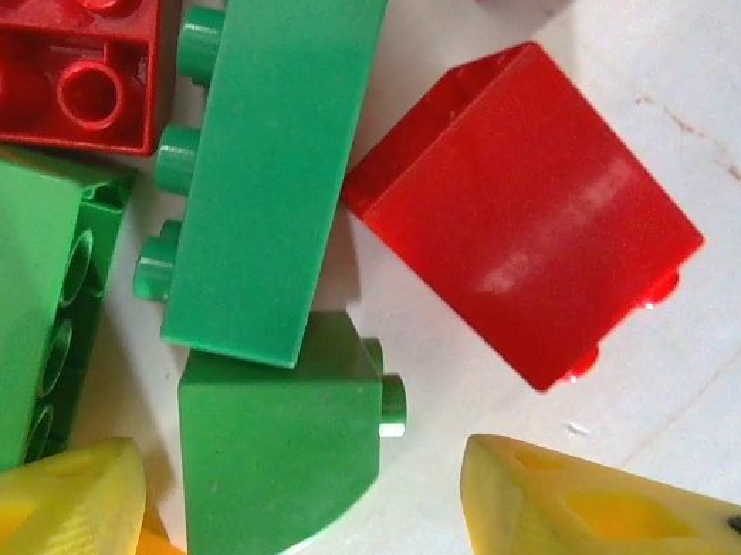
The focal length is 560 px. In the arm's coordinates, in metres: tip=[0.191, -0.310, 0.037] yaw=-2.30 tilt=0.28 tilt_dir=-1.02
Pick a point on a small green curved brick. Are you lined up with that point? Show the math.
Small green curved brick: at (280, 463)
Where the gripper would land: (302, 465)
Error right in the image: about -0.005 m
Error up in the image: about 0.008 m
Image right, in the arm's axes = (cos(yaw), sin(yaw)) = (cos(-2.30), sin(-2.30)) = (-0.666, -0.746)
Image up, in the arm's axes = (-sin(yaw), cos(yaw)) = (0.746, -0.666)
Move = error right * image right + error up * image up = -0.005 * (-0.666, -0.746) + 0.008 * (0.746, -0.666) = (0.009, -0.002) m
New position = tip + move = (0.191, -0.310) + (0.009, -0.002) = (0.200, -0.312) m
Distance to move = sqrt(0.009^2 + (-0.002)^2) = 0.009 m
Lined up (within 0.02 m)? 0.009 < 0.02, so yes
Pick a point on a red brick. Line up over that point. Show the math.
Red brick: at (520, 209)
Where the gripper would land: (302, 465)
Error right in the image: about 0.029 m
Error up in the image: about 0.043 m
Image right, in the arm's axes = (cos(yaw), sin(yaw)) = (cos(-2.30), sin(-2.30)) = (-0.666, -0.746)
Image up, in the arm's axes = (-sin(yaw), cos(yaw)) = (0.746, -0.666)
Move = error right * image right + error up * image up = 0.029 * (-0.666, -0.746) + 0.043 * (0.746, -0.666) = (0.013, -0.050) m
New position = tip + move = (0.191, -0.310) + (0.013, -0.050) = (0.204, -0.360) m
Distance to move = sqrt(0.013^2 + (-0.050)^2) = 0.052 m
Lined up before moving (within 0.02 m)? 0.052 >= 0.02, so no
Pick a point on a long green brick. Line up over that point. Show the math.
Long green brick: at (266, 131)
Where the gripper would land: (302, 465)
Error right in the image: about -0.005 m
Error up in the image: about 0.055 m
Image right, in the arm's axes = (cos(yaw), sin(yaw)) = (cos(-2.30), sin(-2.30)) = (-0.666, -0.746)
Image up, in the arm's axes = (-sin(yaw), cos(yaw)) = (0.746, -0.666)
Move = error right * image right + error up * image up = -0.005 * (-0.666, -0.746) + 0.055 * (0.746, -0.666) = (0.044, -0.033) m
New position = tip + move = (0.191, -0.310) + (0.044, -0.033) = (0.235, -0.343) m
Distance to move = sqrt(0.044^2 + (-0.033)^2) = 0.055 m
Lined up before moving (within 0.02 m)? 0.055 >= 0.02, so no
